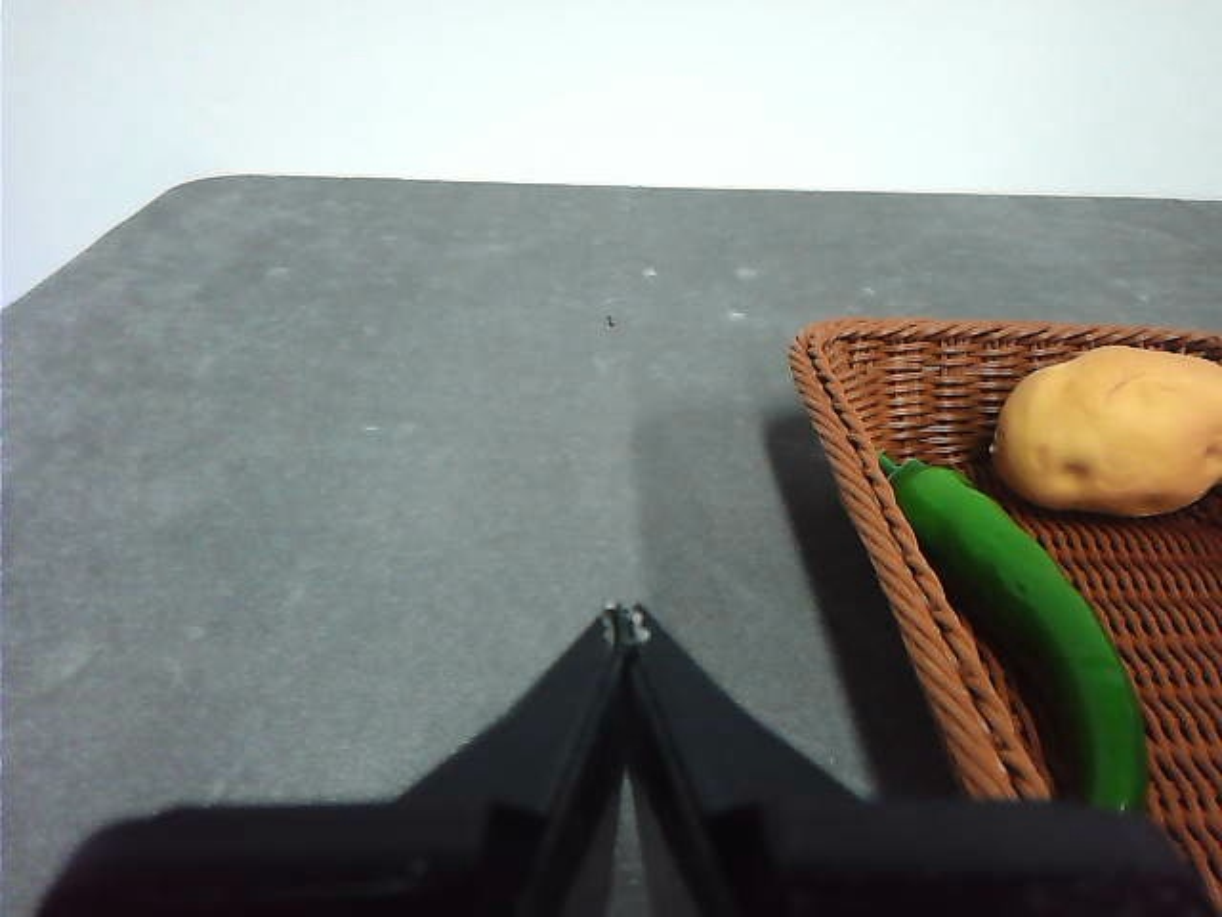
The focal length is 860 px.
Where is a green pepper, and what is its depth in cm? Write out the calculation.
Pixel: (1022, 612)
Opposite edges: (989, 645), (1080, 595)
Apparent span = √((1080 - 989)² + (645 - 595)²) = 104 px
Real span ≈ 3.2 cm
Depth = focal length × real span / apparent span = 860 × 3.2 / 104 = 26.5 cm
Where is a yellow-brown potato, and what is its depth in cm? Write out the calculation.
Pixel: (1112, 430)
Opposite edges: (1105, 346), (1105, 512)
Apparent span = 512 - 346 = 166 px
Real span ≈ 6.4 cm
Depth = focal length × real span / apparent span = 860 × 6.4 / 166 = 33.2 cm
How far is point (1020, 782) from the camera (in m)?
0.20
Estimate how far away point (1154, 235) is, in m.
0.68
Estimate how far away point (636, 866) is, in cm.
22.9
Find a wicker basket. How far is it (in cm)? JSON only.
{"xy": [860, 430], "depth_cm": 29.1}
